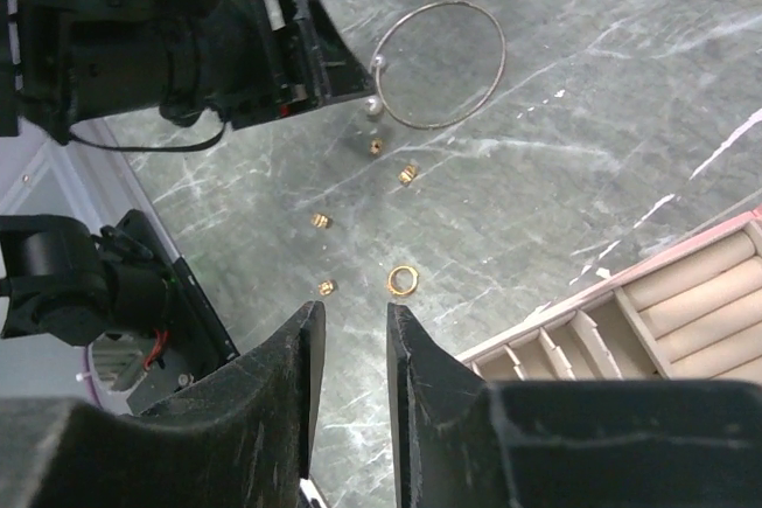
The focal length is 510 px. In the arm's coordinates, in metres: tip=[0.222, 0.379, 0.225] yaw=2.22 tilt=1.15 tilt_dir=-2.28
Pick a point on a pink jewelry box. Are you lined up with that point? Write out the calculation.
Pink jewelry box: at (711, 290)
Where the gripper would land if lowered vertically: (505, 348)
Gap right in the picture ≈ 0.112 m
Gap up in the picture ≈ 0.022 m
Picture right, in the arm's axes = (cos(yaw), sin(yaw)) = (cos(2.22), sin(2.22)) = (-0.605, 0.797)
Picture up, in the arm's axes = (-sin(yaw), cos(yaw)) = (-0.797, -0.605)
Move = gap right × picture right + gap up × picture up = 0.112 × (-0.605, 0.797) + 0.022 × (-0.797, -0.605) = (-0.085, 0.076) m
Goal = tip + move = (0.222, 0.379) + (-0.085, 0.076) = (0.137, 0.455) m
Length of the move = √((-0.085)² + 0.076²) = 0.114 m
Lined up (within 0.02 m)? 0.114 ≥ 0.02, so no
